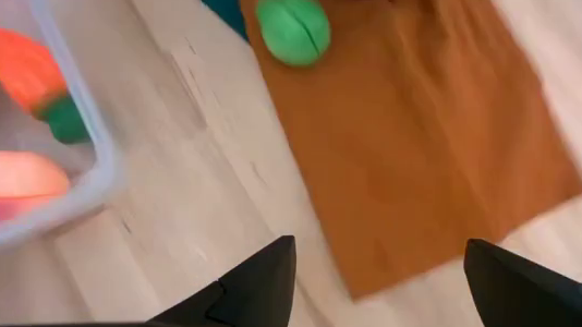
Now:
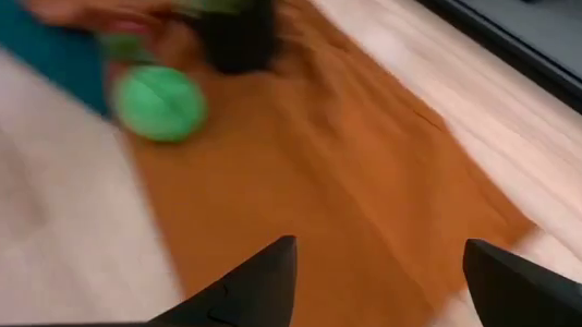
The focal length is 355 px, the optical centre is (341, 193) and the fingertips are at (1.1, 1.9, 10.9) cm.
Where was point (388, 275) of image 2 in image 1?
[466, 212]
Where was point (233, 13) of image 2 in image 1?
out of view
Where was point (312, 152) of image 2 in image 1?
[419, 92]
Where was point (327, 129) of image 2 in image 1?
[434, 69]
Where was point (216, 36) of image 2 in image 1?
out of view
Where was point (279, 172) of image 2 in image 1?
[389, 108]
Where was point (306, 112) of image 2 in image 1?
[417, 47]
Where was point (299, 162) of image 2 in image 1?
[406, 101]
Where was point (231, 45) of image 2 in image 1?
out of view
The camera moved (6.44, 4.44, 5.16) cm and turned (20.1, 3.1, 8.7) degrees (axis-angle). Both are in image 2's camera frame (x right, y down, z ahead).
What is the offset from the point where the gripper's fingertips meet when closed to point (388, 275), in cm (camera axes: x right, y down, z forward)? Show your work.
In image 1: (466, 212)
Lens distortion: small
Corrected for the turn = (466, 212) rotated by (-20.1, -3.1, -8.7) degrees = (464, 323)
Disparity in x = 464 − 388 = 76 px
Pixels from centre = 464 − 341 = 123 px
Depth = (focal length × move right − pixels from centre × move ahead) ÷ disparity = (355 × 6.44 − 123 × 5.16) ÷ 76 = (2286.2 − 634.68) ÷ 76 = 1651.52 ÷ 76 = 21.7 cm
Right of the camera = (x − centre x) × depth ÷ focal length = (388 − 341) × 21.7 ÷ 355 = 2.9 cm
Down from the camera = (y − centre y) × depth ÷ focal length = (275 − 193) × 21.7 ÷ 355 = 5.0 cm
From the fingertips = (right, down, depth) − fingertips = (2.9, 5.0, 21.7) − (1.1, 1.9, 10.9) = (1.8, 3.1, 10.8) cm
Between the fingers? no
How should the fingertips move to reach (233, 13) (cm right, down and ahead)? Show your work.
In image 1: out of view, so can't triangulate
Depth ≈ 25.1 cm
Right of the camera ≈ -7.7 cm
Down from the camera ≈ -12.9 cm
From the fingertips = (right, down, depth) − fingertips = (-7.7, -12.9, 25.1) − (1.1, 1.9, 10.9) = (-8.8, -14.8, 14.2) cm
Between the fingers? no
